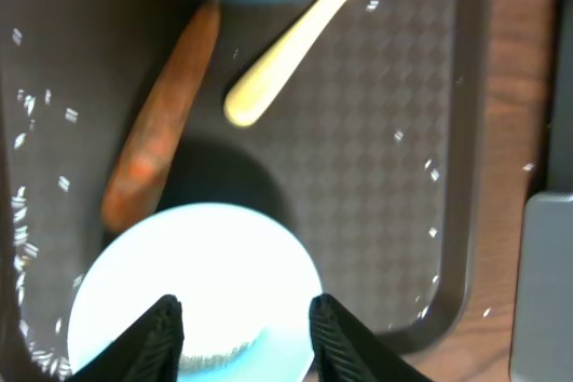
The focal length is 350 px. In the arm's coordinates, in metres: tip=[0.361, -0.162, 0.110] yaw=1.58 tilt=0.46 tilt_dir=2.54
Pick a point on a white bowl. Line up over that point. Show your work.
White bowl: at (208, 253)
Where the gripper would land: (190, 234)
Error right in the image: about 0.011 m
Error up in the image: about -0.012 m
Image right, in the arm's axes = (cos(yaw), sin(yaw)) = (cos(1.58), sin(1.58)) = (-0.009, 1.000)
Image up, in the arm's axes = (-sin(yaw), cos(yaw)) = (-1.000, -0.009)
Move = error right * image right + error up * image up = 0.011 * (-0.009, 1.000) + (-0.012) * (-1.000, -0.009) = (0.012, 0.011) m
Goal = tip + move = (0.361, -0.162) + (0.012, 0.011) = (0.373, -0.151) m
Length of the move = sqrt(0.012^2 + 0.011^2) = 0.016 m
Lined up before the move (within 0.02 m)? 0.016 < 0.02, so yes
